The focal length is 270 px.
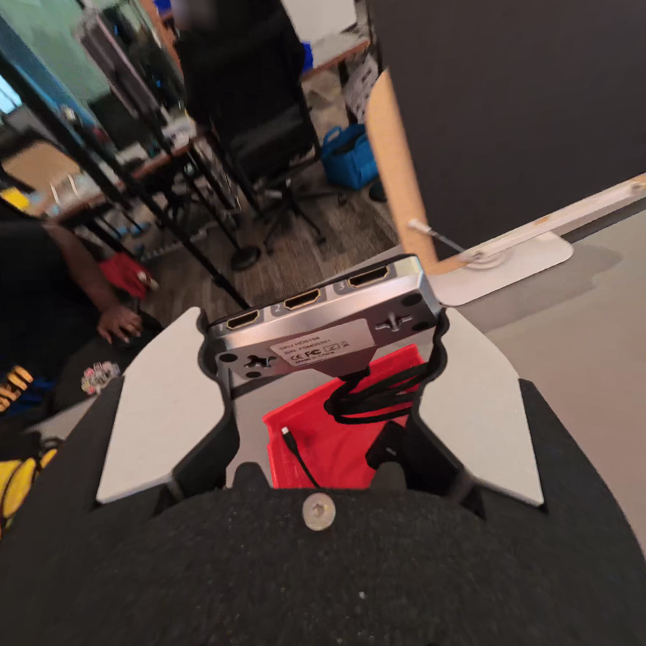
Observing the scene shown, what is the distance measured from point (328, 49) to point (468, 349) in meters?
2.372

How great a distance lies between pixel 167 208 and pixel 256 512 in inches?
125.21

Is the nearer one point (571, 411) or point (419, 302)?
point (419, 302)

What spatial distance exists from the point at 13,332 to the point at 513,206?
110.2cm

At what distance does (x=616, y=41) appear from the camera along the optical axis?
0.923 ft

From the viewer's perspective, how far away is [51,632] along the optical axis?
0.038 meters

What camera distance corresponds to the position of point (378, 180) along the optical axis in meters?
1.972

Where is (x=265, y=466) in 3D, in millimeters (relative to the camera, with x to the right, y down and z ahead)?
(-86, 216, 408)

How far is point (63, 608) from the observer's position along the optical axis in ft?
0.135

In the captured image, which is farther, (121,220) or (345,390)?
(121,220)

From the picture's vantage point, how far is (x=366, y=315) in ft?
0.344

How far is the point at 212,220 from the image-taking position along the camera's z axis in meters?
2.465

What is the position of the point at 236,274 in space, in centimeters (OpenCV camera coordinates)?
(-62.1, -34.7, 193.5)

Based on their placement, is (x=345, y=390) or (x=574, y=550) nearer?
(x=574, y=550)

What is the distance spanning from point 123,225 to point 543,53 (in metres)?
3.966

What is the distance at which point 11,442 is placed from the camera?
1.990ft

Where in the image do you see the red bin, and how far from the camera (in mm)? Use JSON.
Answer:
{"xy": [314, 454], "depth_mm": 390}

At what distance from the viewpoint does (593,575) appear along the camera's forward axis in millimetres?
45
